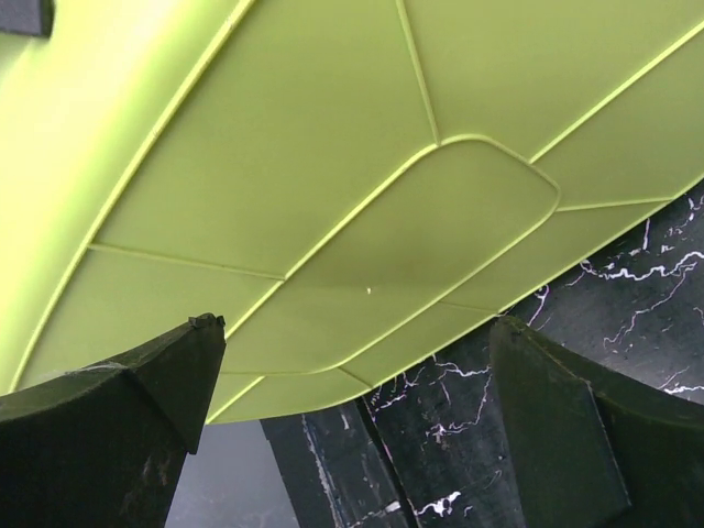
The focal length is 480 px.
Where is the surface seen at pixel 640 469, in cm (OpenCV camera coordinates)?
(4.0, 2.9, 6.4)

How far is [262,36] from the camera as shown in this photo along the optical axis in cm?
10.2

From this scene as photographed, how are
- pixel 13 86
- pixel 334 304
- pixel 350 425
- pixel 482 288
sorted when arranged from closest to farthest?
pixel 13 86 < pixel 334 304 < pixel 482 288 < pixel 350 425

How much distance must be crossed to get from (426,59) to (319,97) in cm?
2.8

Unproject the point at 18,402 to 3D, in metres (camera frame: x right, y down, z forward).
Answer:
(-0.056, 0.023, 0.082)

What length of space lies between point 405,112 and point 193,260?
0.08m

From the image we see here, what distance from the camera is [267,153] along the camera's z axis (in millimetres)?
132

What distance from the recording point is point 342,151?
0.452 ft

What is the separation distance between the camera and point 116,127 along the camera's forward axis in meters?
0.11

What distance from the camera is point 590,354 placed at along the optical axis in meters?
0.27

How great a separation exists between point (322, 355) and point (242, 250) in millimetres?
107

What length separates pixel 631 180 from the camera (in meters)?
0.19

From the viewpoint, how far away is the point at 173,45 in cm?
10.1

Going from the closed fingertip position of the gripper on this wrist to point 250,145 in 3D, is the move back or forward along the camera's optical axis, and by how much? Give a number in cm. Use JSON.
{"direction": "back", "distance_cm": 2.2}

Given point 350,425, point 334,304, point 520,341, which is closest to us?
point 520,341

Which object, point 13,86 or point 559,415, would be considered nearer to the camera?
point 559,415

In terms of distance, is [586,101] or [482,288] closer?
[586,101]

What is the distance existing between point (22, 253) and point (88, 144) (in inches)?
1.96

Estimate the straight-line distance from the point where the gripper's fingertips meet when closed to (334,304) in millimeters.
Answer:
62

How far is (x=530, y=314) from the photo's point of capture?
11.66 inches

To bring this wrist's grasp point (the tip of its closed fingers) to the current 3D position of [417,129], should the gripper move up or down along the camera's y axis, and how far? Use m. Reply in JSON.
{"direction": "up", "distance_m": 0.058}

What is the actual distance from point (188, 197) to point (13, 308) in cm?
7.3

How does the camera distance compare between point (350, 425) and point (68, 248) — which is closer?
point (68, 248)

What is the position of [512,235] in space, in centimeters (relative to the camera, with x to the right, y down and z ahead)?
(6.6, -1.2, 19.4)

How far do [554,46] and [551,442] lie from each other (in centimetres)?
9.6

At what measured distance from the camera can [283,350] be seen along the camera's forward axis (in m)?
0.23

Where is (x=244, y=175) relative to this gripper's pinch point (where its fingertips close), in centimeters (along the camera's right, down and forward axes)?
(-3.0, -4.4, -1.4)
